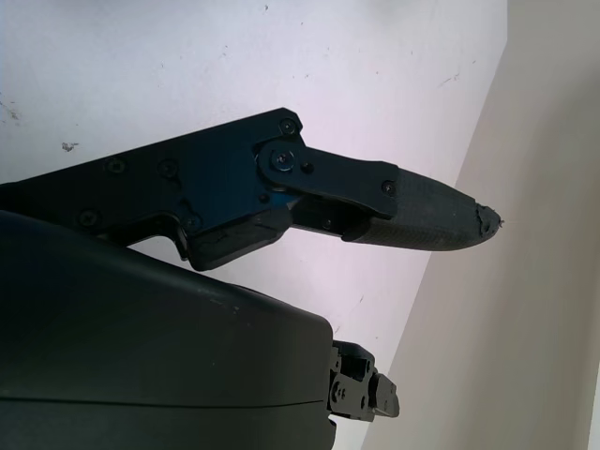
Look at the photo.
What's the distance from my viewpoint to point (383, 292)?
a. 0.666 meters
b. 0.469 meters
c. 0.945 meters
b
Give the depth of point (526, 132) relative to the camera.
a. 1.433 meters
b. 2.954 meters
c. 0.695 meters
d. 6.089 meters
c
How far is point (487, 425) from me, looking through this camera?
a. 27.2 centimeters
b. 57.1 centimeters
b
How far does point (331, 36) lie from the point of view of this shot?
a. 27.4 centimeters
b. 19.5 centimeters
a
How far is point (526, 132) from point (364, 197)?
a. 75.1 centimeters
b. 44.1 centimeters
a
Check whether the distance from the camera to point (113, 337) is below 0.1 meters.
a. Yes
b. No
a
